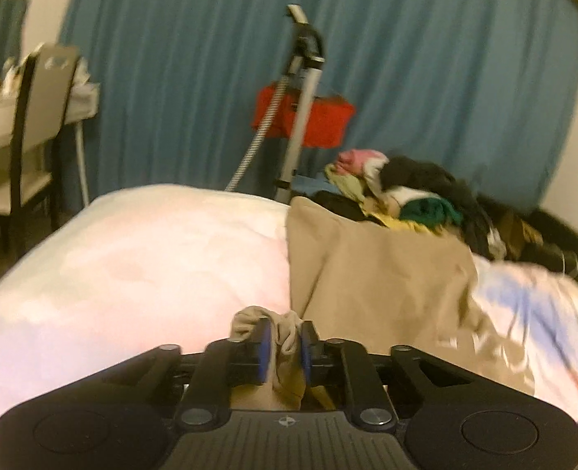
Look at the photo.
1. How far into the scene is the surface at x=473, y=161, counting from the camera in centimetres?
roughly 135.8 cm
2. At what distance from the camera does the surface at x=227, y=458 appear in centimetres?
roughly 4.6 cm
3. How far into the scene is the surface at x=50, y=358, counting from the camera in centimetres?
roughly 17.3 cm
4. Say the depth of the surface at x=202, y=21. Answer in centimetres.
roughly 117.7 cm
